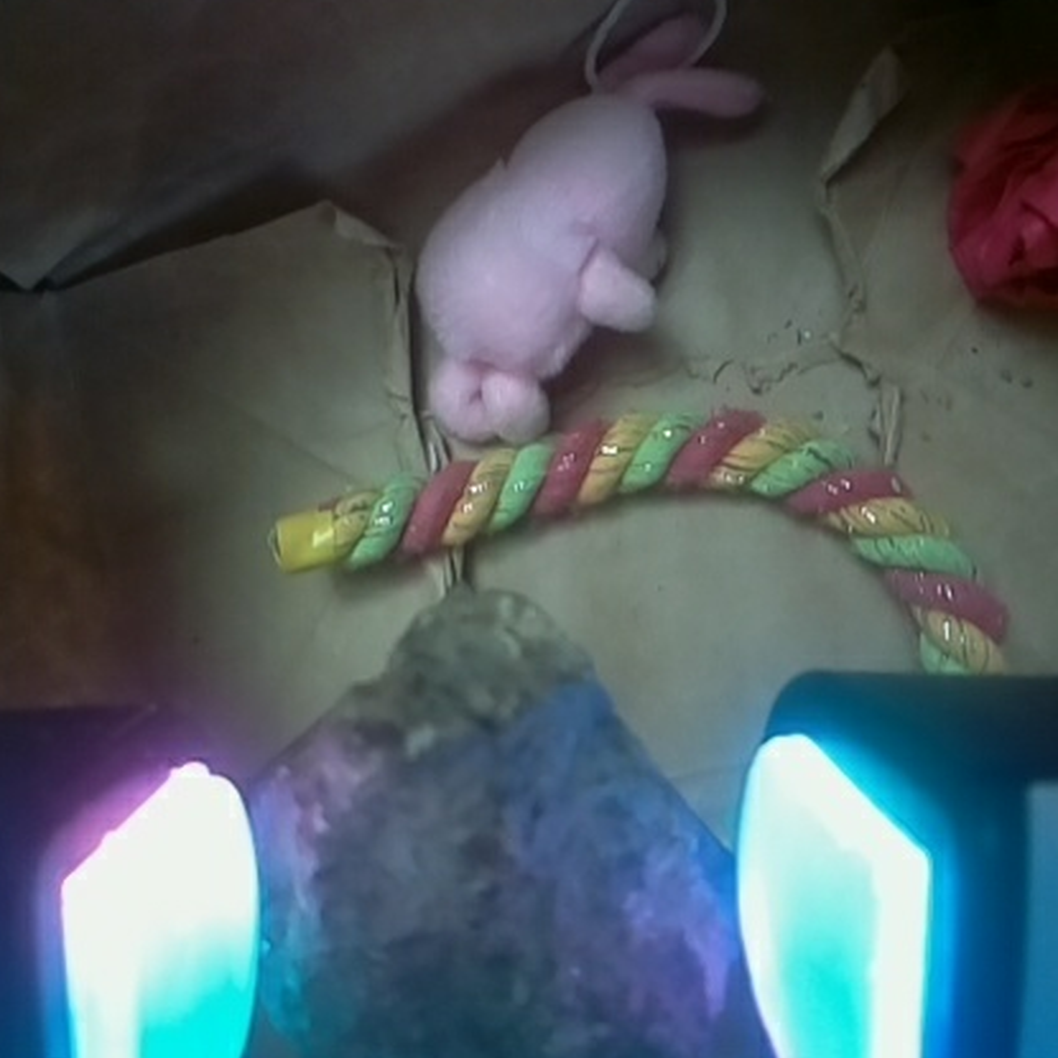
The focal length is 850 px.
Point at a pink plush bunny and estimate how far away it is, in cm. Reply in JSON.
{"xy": [549, 248], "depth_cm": 16.5}
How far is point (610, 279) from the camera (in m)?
0.17
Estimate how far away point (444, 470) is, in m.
0.19
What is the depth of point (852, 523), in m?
0.17
